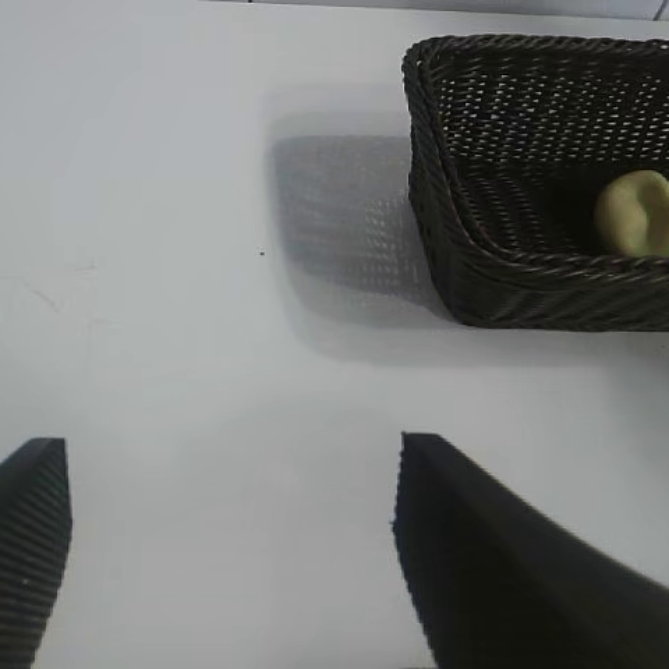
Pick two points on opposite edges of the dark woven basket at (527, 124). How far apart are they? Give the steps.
Real size: about 18.7 cm
Opposite edges: (540, 36), (540, 326)
Size in pixels = 326 - 36 = 290 px
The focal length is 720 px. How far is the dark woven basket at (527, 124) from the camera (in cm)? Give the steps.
Distance from the camera = focal length * real size / size in pixels = 720 * 18.7 / 290 = 46.4 cm
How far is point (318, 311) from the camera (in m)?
0.45
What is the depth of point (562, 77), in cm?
47.5
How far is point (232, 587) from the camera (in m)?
0.34
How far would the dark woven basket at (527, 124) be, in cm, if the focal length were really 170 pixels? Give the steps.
Distance from the camera = focal length * real size / size in pixels = 170 * 18.7 / 290 = 11.0 cm
